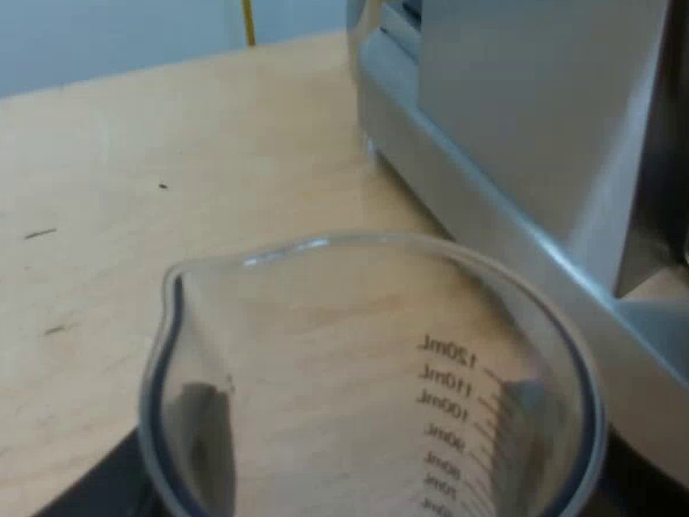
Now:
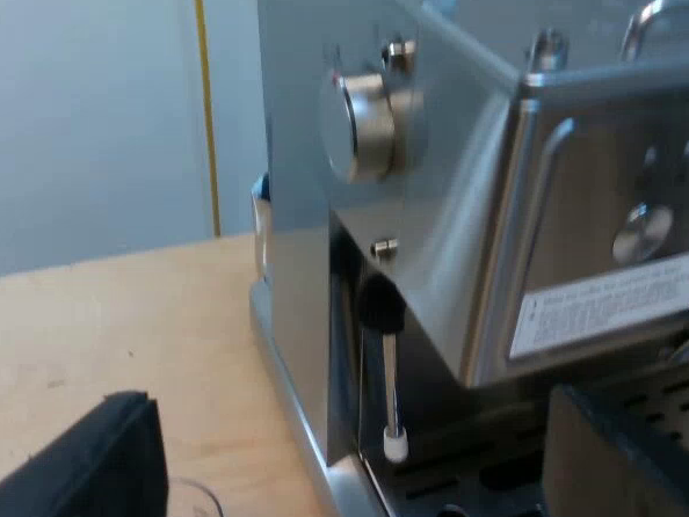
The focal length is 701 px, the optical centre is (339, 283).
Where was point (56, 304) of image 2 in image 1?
[39, 132]
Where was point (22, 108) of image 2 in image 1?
out of view
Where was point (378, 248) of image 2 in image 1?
out of view
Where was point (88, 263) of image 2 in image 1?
[87, 83]
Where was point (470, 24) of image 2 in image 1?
out of view
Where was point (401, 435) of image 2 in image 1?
out of view
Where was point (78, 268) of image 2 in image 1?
[71, 88]
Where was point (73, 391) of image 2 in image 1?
[69, 240]
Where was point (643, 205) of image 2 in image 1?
out of view
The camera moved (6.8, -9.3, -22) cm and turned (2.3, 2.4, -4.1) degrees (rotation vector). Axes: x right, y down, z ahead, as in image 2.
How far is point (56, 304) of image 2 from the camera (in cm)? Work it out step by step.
Same point in image 1: (39, 132)
Lens distortion: small
Corrected for the turn = (39, 132) rotated by (-2.3, -2.4, 4.1) degrees = (17, 136)
Disparity in y = 136 − 304 = -168 px
Pixels from centre = 136 − 283 = -147 px
Depth = (focal length × move down − pixels from centre × move ahead) / disparity = (701 × (-9.3) − (-147) × (-22)) / (-168) = (-6519.3 − 3234) / (-168) = -9753.3 / (-168) = 58.1 cm
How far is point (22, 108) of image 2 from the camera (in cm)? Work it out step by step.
Same point in image 1: out of view, so can't triangulate
Depth by eye ≈ 89.8 cm
